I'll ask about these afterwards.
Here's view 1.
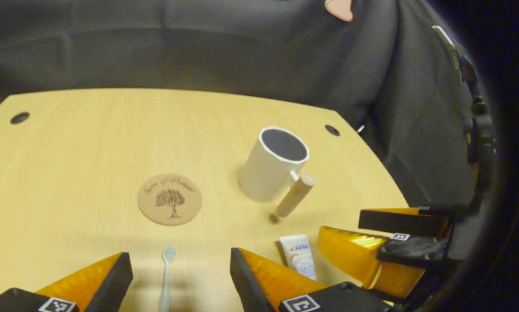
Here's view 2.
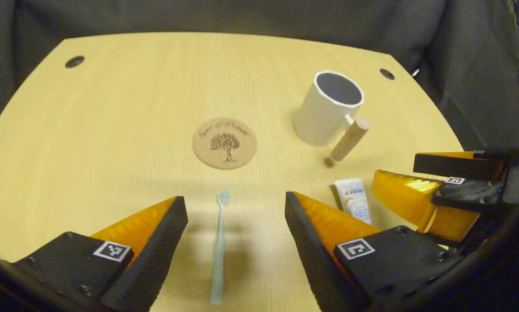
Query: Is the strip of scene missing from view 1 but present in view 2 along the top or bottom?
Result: bottom
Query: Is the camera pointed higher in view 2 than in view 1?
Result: no
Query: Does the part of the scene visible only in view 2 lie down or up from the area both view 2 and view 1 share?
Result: down
